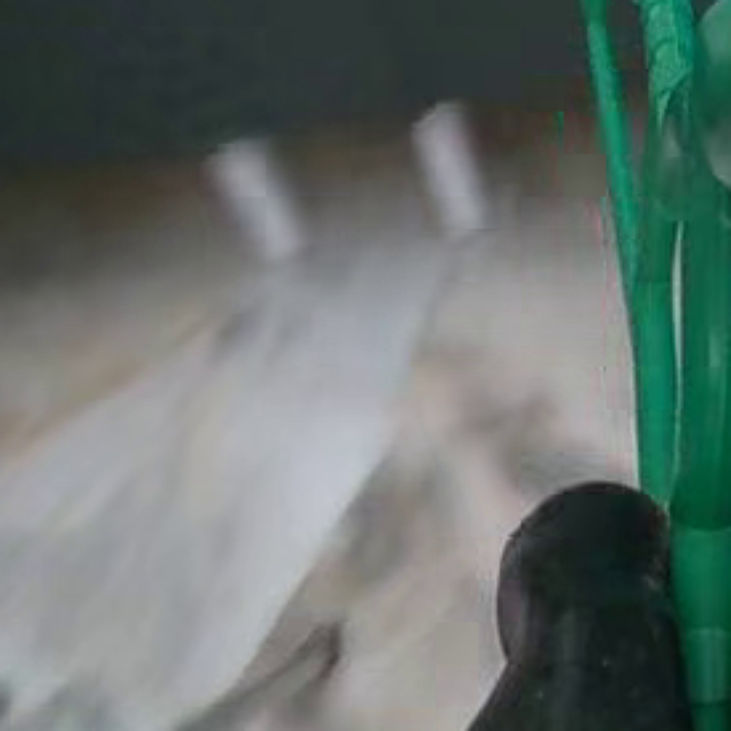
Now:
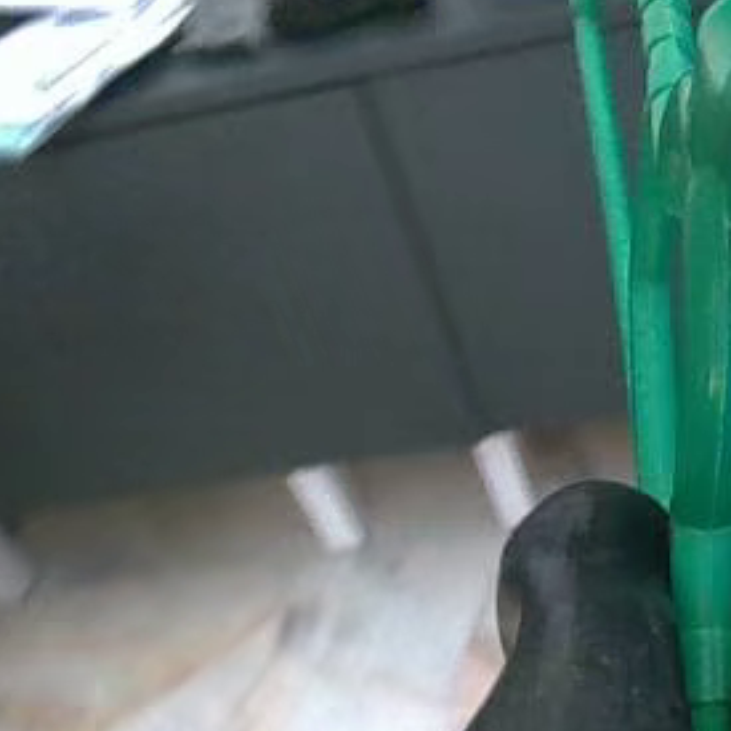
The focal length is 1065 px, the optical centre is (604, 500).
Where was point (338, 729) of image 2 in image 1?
[281, 432]
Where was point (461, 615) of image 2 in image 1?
[408, 322]
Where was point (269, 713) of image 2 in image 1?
[210, 417]
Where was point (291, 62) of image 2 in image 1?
out of view
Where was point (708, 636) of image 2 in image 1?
moved
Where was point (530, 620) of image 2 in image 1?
on the gripper
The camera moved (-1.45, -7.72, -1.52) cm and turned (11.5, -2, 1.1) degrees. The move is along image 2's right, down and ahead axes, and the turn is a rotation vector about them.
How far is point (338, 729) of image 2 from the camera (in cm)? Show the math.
Same point in image 1: (281, 432)
Lens distortion: small
Without the rotation = (281, 432) rotated by (-11.5, 2, -1.1) degrees = (320, 652)
Disparity in y = 652 − 729 = -77 px
Pixels from centre = 652 − 500 = 152 px
Depth = (focal length × move down − pixels from centre × move ahead) ÷ disparity = (1065 × (-7.72) − 152 × (-1.52)) ÷ (-77) = (-8221.8 − (-231.04)) ÷ (-77) = -7990.76 ÷ (-77) = 103.8 cm
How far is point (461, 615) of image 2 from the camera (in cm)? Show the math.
Same point in image 1: (408, 322)
Lens distortion: small
Without the rotation = (408, 322) rotated by (-11.5, 2, -1.1) degrees = (447, 541)
Disparity in y = 541 − 615 = -74 px
Pixels from centre = 541 − 500 = 41 px
Depth = (focal length × move down − pixels from centre × move ahead) ÷ disparity = (1065 × (-7.72) − 41 × (-1.52)) ÷ (-74) = (-8221.8 − (-62.32)) ÷ (-74) = -8159.48 ÷ (-74) = 110.3 cm
